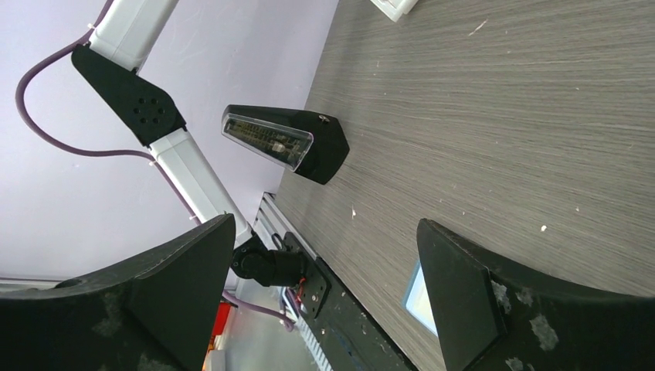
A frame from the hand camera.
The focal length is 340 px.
From the lens, the spot at (x=32, y=156) is about 63.0 cm away.
Looking through the camera, the spot at (x=475, y=133) is about 35.6 cm away.
The spot at (x=347, y=108) lies at roughly 59.8 cm from the camera.
The spot at (x=628, y=148) lies at roughly 24.0 cm from the camera.
